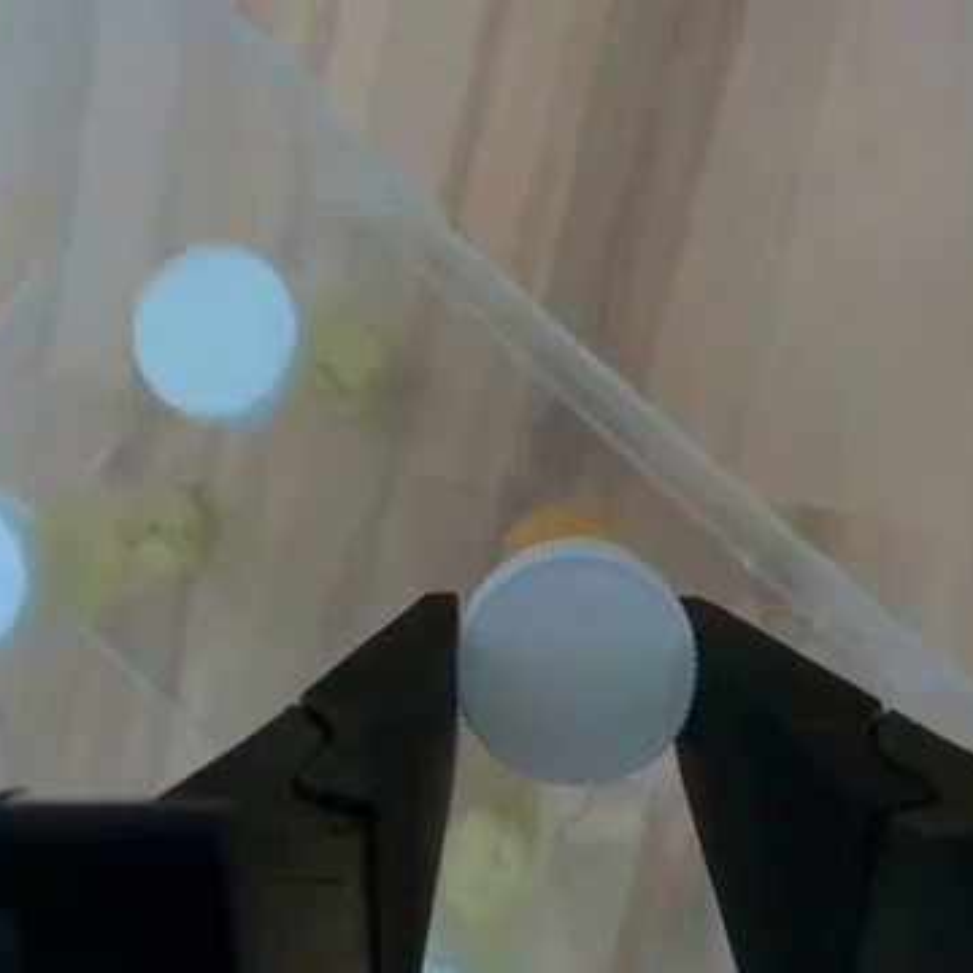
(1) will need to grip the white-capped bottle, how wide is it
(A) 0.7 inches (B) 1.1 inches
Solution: B
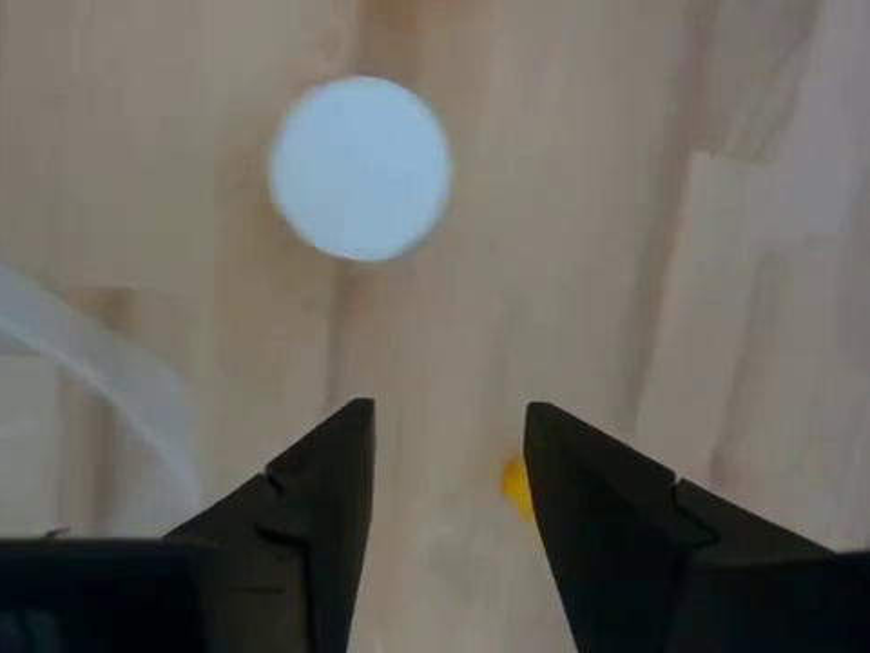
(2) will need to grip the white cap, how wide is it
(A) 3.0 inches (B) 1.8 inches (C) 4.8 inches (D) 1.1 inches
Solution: B
